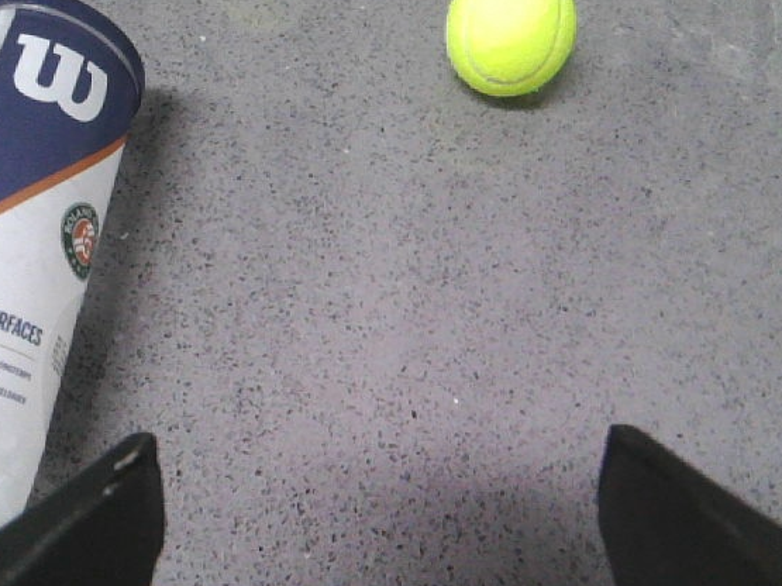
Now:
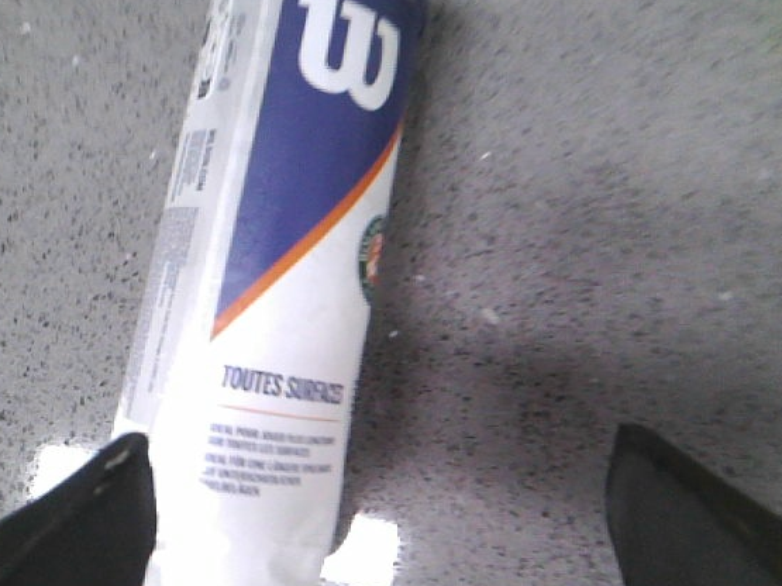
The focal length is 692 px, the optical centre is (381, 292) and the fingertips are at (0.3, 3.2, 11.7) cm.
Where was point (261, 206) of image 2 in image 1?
out of view
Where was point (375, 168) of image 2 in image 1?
[83, 163]
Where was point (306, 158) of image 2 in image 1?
[13, 143]
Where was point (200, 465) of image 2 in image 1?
out of view
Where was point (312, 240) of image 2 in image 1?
[13, 202]
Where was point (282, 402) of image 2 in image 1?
out of view
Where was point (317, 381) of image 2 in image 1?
[12, 315]
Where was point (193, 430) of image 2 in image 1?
out of view
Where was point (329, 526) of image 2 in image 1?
[23, 458]
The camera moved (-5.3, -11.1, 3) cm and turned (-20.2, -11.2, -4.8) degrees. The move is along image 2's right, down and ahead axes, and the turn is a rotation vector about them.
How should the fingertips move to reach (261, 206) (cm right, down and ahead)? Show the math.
Match in image 1: out of view, so can't triangulate
Estimated depth ~ 20.5 cm
Right of the camera = (x - centre x) * depth / focal length = (261 - 381) * 20.5 / 692 = -3.6 cm
Down from the camera = (y - centre y) * depth / focal length = (206 - 292) * 20.5 / 692 = -2.5 cm
Offset = (right, down, depth) - fingertips = (-3.6, -2.5, 20.5) - (0.3, 3.2, 11.7) = (-3.9, -5.7, 8.8) cm
Would closing now pinch that exact spot? no
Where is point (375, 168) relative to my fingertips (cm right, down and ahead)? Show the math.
Match in image 1: (83, 163)
Lens distortion: small
With the camera's turn undone = (83, 163) rotated by (20.2, 11.2, 4.8) degrees = (227, -124)
Shift in y = -124 - 168 = -292 px
Pixels from centre = -124 - 292 = -416 px
Depth = (focal length * move down - pixels from centre * move ahead) / shift = (692 * (-11.1) - (-416) * 3) / (-292) = (-7681.2 - (-1248)) / (-292) = -6433.2 / (-292) = 22.0 cm
Right of the camera = (x - centre x) * depth / focal length = (375 - 381) * 22.0 / 692 = -0.2 cm
Down from the camera = (y - centre y) * depth / focal length = (168 - 292) * 22.0 / 692 = -3.9 cm
Offset = (right, down, depth) - fingertips = (-0.2, -3.9, 22.0) - (0.3, 3.2, 11.7) = (-0.5, -7.1, 10.3) cm
Would closing now pinch that exact spot? no
